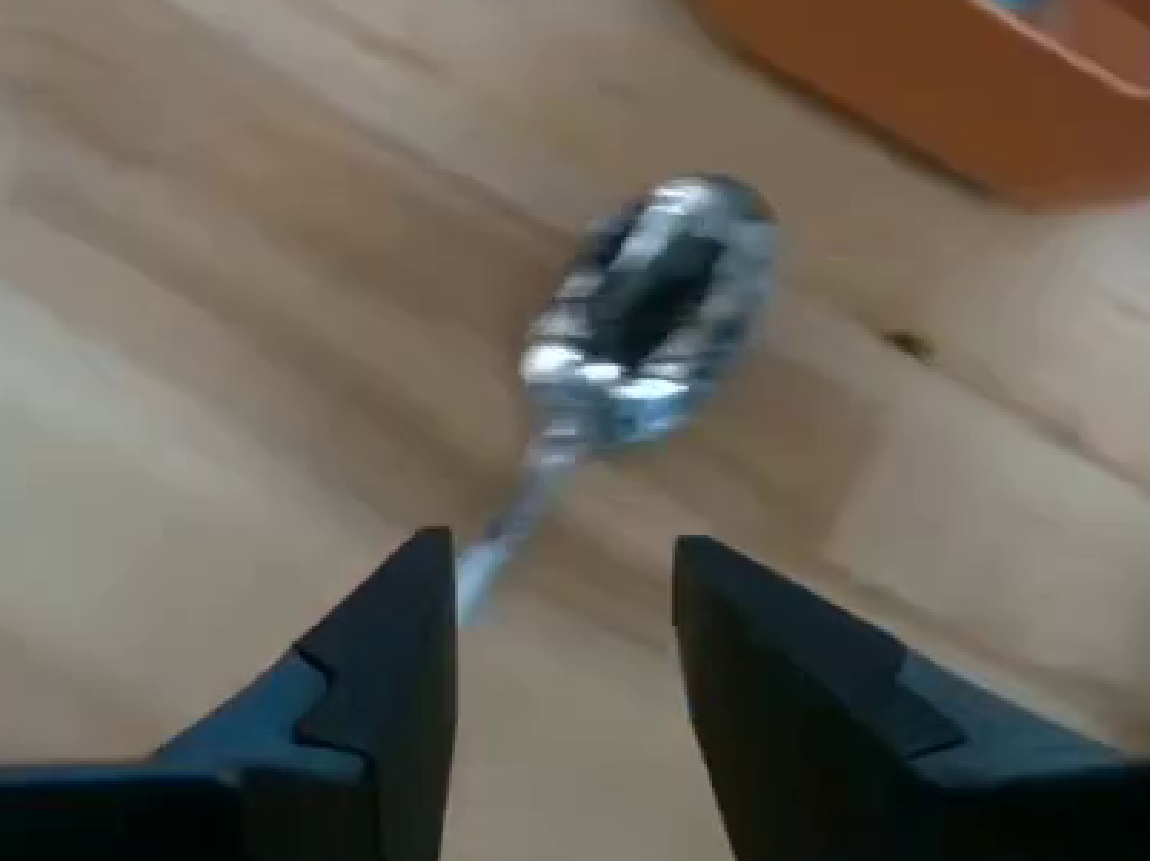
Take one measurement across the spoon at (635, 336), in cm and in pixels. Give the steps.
Physical size ≈ 9.8 cm
Edge pixels: (466, 623), (729, 180)
Size in the image = sqrt((729 - 466)^2 + (623 - 180)^2) = 515 px
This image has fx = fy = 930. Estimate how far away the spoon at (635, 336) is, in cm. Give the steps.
Distance from the camera = focal length * physical size / size in the image = 930 * 9.8 / 515 = 17.7 cm
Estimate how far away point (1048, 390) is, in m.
0.192
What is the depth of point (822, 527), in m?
0.183
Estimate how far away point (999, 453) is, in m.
0.189
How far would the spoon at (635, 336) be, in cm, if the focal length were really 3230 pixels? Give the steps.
Distance from the camera = focal length * physical size / size in the image = 3230 * 9.8 / 515 = 61.5 cm
